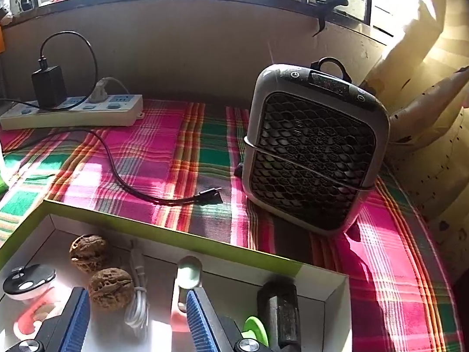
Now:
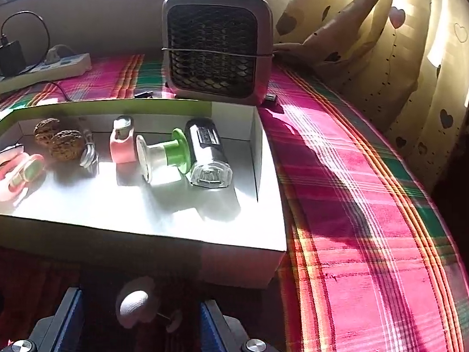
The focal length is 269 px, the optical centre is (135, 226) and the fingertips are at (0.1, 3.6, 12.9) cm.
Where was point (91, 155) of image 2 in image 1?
[141, 313]
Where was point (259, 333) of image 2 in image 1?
out of view
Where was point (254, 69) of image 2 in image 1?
[352, 202]
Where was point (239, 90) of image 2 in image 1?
[326, 221]
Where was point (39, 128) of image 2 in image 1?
[78, 251]
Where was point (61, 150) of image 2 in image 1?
[103, 303]
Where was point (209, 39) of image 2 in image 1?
[308, 149]
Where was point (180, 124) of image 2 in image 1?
[256, 279]
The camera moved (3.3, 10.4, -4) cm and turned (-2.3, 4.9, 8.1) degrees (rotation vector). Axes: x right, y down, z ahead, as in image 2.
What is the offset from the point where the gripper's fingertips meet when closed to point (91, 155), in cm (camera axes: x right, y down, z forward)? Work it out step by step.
In image 1: (141, 313)
Lens distortion: small
With the camera's turn undone = (141, 313) rotated by (2.3, -4.9, -8.1) degrees = (129, 301)
Shift in y = 301 - 155 = 146 px
Pixels from centre = 301 - 226 = 75 px
Depth = (focal length × move down - pixels from centre × move ahead) / shift = (269 × 10.4 - 75 × (-4)) / 146 = (2797.6 - (-300)) / 146 = 3097.6 / 146 = 21.2 cm
Right of the camera ≈ -3.6 cm
Down from the camera ≈ -5.9 cm
From the fingertips = (right, down, depth) - fingertips = (-3.6, -5.9, 21.2) - (0.1, 3.6, 12.9) = (-3.7, -9.5, 8.3) cm
Is that point where the fingertips would close? no
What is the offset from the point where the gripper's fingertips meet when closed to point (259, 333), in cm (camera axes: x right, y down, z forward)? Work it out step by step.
In image 1: out of view, so can't triangulate
Depth ≈ 11.3 cm
Right of the camera ≈ 6.0 cm
Down from the camera ≈ 5.2 cm
From the fingertips = (right, down, depth) - fingertips = (6.0, 5.2, 11.3) - (0.1, 3.6, 12.9) = (5.9, 1.6, -1.6) cm
Is that point where the fingertips would close? no
